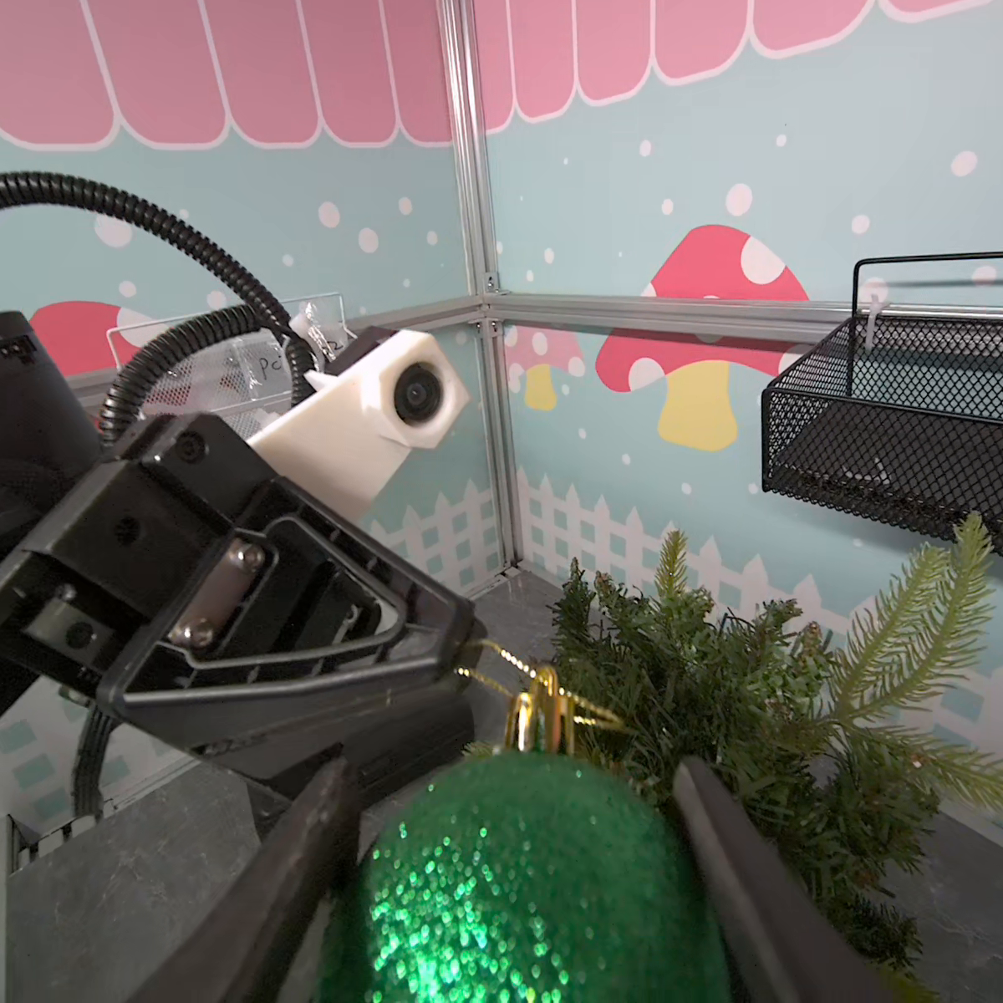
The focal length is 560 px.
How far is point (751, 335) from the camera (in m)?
0.553
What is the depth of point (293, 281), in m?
0.708
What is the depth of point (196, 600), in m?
0.144
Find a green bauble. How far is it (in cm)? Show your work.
Position in the image: (528, 889)
Endpoints: (358, 877), (697, 877)
Span in the image = 697 − 358 = 339 px
Physical span ≈ 4.5 cm
Depth = focal length × physical span ÷ span in the image = 560 × 4.5 ÷ 339 = 7.4 cm
